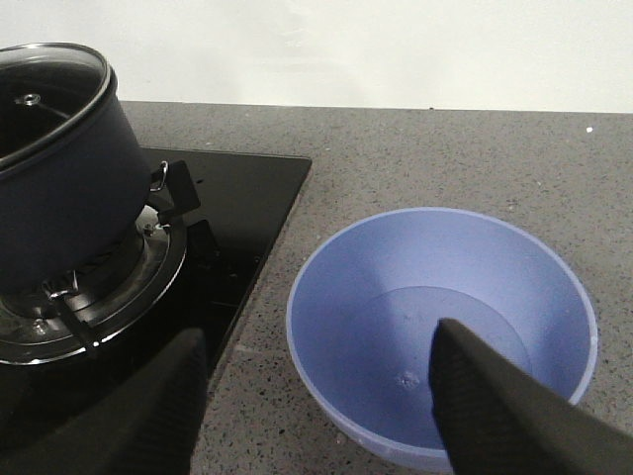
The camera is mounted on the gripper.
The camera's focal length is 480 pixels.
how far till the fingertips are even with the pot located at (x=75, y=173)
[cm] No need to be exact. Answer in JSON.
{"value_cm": 17}
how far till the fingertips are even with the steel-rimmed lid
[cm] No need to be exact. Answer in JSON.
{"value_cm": 21}
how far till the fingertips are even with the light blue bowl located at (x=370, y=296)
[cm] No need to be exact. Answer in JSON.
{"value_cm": 18}
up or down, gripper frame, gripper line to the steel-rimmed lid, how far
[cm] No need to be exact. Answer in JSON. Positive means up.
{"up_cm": 4}
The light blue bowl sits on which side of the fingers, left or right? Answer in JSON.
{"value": "right"}
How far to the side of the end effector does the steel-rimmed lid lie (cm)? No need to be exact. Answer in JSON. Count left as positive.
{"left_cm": 17}
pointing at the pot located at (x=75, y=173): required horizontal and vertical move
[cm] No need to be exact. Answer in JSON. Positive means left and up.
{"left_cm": 14, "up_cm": 0}
